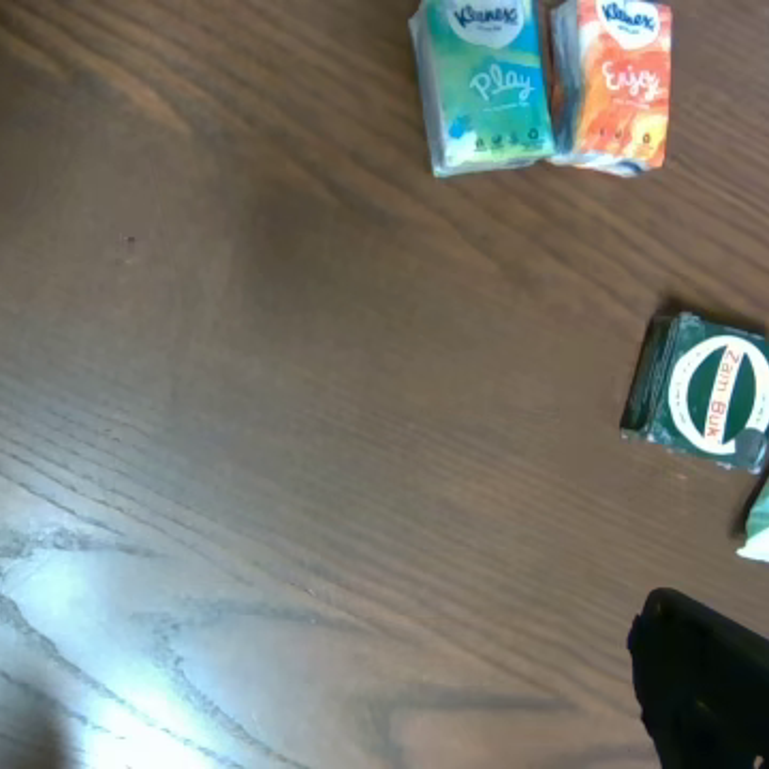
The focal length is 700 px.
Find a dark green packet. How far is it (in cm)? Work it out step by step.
Location: (705, 394)
Opposite edges: (688, 453), (726, 328)
Size in pixels = √((726 − 688)² + (453 − 328)²) = 131 px
Real size ≈ 6.1 cm
Distance = focal length × real size / size in pixels = 700 × 6.1 / 131 = 32.6 cm
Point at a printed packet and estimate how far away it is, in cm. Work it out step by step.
Location: (611, 33)
Opposite edges: (556, 88), (669, 88)
Size in pixels = 669 − 556 = 113 px
Real size ≈ 5.2 cm
Distance = focal length × real size / size in pixels = 700 × 5.2 / 113 = 32.2 cm
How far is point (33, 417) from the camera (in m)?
0.313
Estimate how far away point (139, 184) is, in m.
0.315
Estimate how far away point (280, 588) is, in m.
0.328
